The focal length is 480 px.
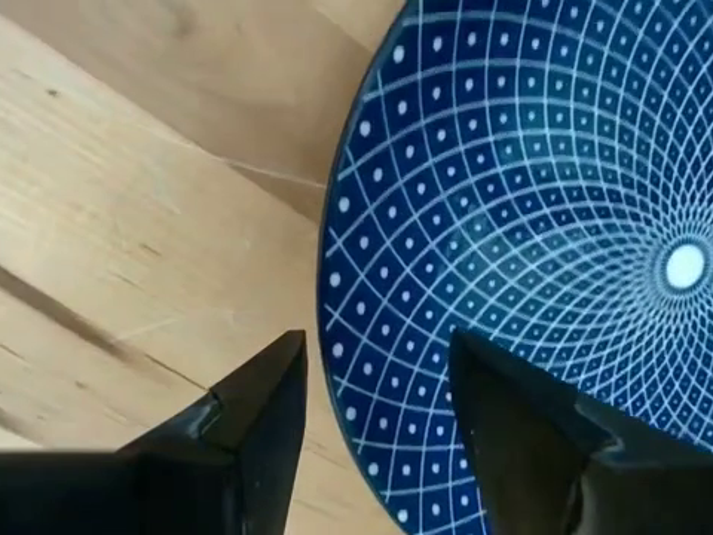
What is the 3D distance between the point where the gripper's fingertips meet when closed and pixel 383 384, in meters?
0.014

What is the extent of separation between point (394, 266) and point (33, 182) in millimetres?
88

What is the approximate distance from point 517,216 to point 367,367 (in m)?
0.059

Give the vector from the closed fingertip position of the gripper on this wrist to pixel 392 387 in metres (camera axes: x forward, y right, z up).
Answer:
(0.011, 0.003, -0.011)

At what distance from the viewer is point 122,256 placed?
11.7 cm

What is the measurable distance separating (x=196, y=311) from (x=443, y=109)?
0.079 metres

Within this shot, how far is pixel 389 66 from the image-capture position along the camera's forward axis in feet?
0.344

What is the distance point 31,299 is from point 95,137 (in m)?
0.042

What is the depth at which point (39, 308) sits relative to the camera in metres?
0.115

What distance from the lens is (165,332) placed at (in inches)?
4.82

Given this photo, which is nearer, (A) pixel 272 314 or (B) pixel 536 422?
(B) pixel 536 422

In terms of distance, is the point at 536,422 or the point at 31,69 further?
the point at 31,69

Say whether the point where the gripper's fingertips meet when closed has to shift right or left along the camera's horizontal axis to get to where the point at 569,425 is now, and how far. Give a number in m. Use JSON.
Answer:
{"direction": "right", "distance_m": 0.022}

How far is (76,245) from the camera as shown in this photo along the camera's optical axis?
114 mm

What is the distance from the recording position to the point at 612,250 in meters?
0.146

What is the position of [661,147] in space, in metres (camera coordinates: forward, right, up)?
(0.142, 0.088, 0.035)

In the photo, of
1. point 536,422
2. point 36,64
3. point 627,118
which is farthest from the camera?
point 627,118

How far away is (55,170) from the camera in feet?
0.360

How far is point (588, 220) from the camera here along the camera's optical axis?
141 mm

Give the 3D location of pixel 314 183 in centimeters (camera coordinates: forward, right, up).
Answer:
(12.4, -1.1, 2.2)

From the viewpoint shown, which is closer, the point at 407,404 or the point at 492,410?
the point at 492,410

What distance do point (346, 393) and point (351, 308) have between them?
0.066 ft

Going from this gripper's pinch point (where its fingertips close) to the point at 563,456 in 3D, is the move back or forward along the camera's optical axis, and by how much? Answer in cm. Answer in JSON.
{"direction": "back", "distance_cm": 4.8}

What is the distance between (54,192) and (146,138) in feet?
0.082

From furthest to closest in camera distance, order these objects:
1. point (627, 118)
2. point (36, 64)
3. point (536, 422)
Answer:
point (627, 118)
point (36, 64)
point (536, 422)

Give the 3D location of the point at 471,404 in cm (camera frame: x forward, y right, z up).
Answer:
(8.9, 2.1, -2.5)

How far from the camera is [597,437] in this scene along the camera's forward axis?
0.199 ft
